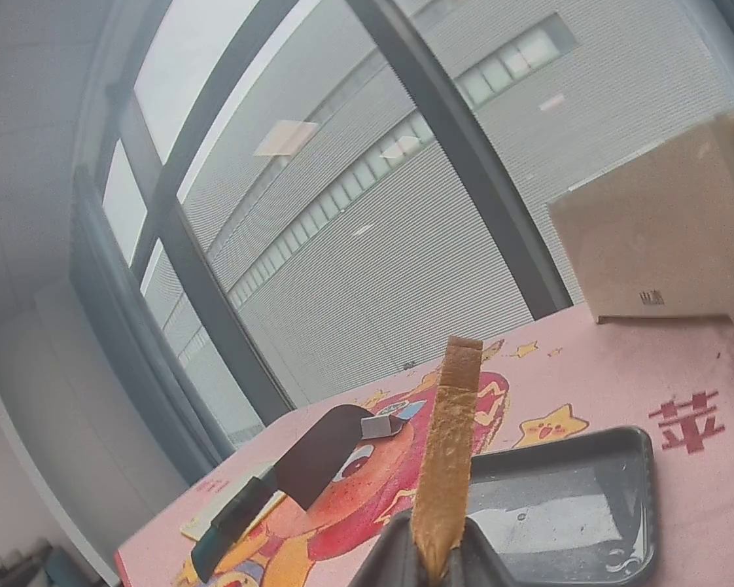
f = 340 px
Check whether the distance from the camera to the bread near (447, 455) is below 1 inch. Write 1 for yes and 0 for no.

0

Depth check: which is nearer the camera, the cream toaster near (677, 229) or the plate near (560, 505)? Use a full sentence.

Between the cream toaster near (677, 229) and the plate near (560, 505), the one that comes first in depth is the plate.

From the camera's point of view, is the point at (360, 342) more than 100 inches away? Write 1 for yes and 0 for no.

0

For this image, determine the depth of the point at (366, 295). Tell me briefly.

The point at (366, 295) sits 47 inches from the camera.

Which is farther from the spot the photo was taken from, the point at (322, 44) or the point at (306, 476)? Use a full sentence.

Between the point at (306, 476) and the point at (322, 44), the one that lies farther from the camera is the point at (322, 44).

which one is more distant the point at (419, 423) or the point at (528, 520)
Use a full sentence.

Comparing the point at (419, 423) with the point at (528, 520), the object at greater depth is the point at (419, 423).

